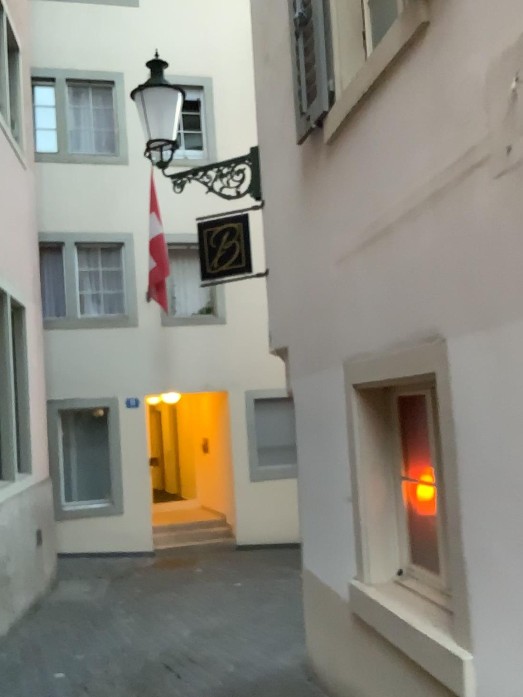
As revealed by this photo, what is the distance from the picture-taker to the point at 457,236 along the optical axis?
9.12 ft

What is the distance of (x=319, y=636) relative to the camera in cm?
480

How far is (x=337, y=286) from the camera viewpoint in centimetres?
423

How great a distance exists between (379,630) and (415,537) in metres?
0.49

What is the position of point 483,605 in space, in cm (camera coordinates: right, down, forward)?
(78, 91, 268)

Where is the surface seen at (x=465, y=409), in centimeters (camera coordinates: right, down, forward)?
(74, 23, 278)

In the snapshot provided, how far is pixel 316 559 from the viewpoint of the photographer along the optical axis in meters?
4.74

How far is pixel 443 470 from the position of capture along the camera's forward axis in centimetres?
299

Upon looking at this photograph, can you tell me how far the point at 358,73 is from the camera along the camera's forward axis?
3.80 meters

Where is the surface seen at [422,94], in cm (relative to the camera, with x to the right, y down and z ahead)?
(64, -101, 306)

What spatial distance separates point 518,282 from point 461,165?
56 cm

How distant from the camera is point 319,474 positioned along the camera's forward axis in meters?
4.66

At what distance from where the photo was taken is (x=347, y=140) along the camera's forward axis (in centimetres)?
404

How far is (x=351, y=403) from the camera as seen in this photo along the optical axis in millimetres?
4278
